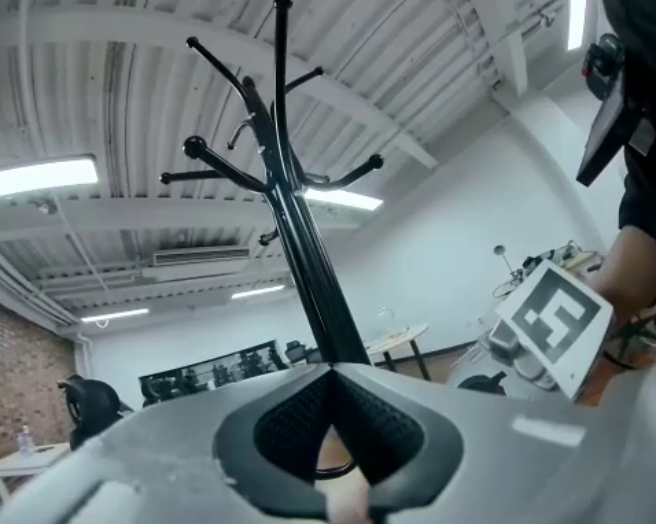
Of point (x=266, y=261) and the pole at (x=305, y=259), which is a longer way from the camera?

Point (x=266, y=261)

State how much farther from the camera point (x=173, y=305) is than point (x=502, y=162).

1.74 m

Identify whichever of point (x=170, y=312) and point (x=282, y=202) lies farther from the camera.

Point (x=170, y=312)

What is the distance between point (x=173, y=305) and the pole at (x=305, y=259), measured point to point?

5.13 m

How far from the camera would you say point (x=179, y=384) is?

3.57 m

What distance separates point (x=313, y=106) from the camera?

1.71 m

